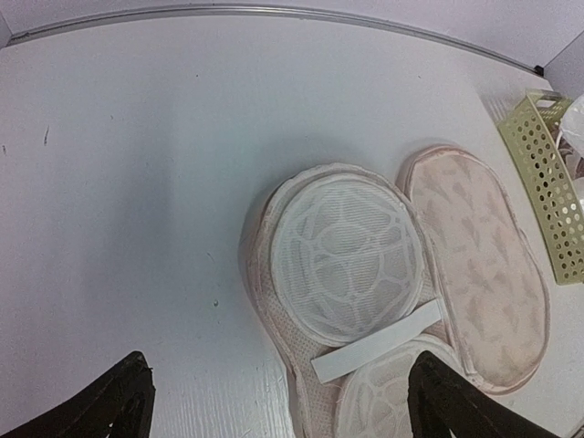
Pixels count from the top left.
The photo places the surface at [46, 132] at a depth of 27 cm.
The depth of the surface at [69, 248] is 24 cm.
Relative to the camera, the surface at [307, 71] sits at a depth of 35 cm.
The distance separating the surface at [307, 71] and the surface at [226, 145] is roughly 14 cm.
